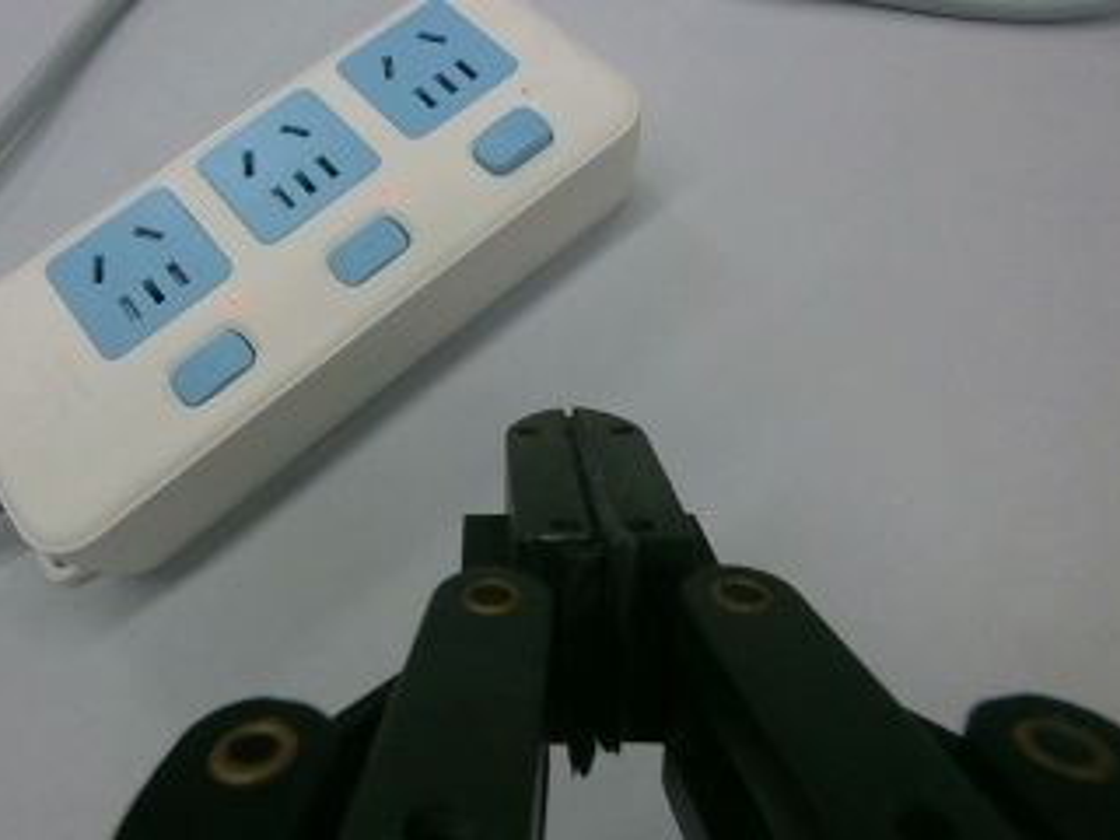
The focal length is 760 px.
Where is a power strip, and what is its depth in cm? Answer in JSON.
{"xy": [155, 362], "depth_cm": 16.3}
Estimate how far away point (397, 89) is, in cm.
18.5
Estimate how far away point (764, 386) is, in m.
0.18
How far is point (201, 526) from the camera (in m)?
0.17
